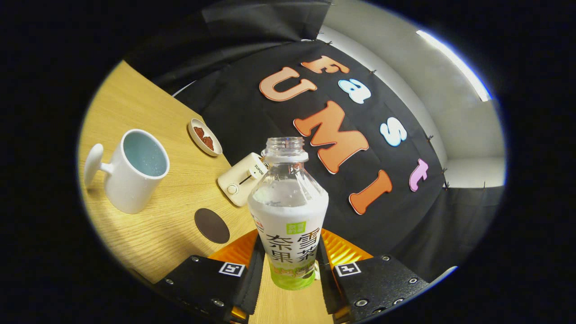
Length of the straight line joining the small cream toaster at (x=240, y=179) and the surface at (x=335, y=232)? Approximately 0.579 metres.
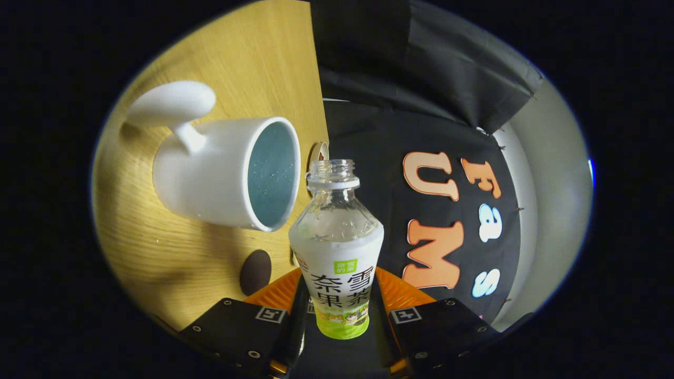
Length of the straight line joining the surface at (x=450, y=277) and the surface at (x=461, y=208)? Approximately 0.390 metres.
